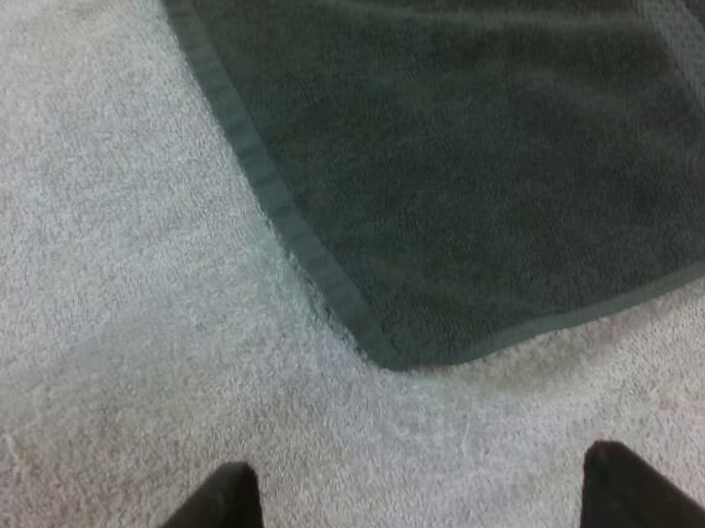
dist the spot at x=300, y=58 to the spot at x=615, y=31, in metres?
Roughly 0.137 m
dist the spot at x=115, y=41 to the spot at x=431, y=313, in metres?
Roughly 0.176 m
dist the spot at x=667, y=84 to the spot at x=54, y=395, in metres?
Roughly 0.283 m
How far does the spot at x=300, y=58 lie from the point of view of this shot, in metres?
Roughly 0.326 m
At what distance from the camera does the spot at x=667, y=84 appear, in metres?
Roughly 0.322 m
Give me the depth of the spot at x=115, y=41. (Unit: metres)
Roughly 0.326 m
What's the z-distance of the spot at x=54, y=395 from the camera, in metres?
Roughly 0.300 m
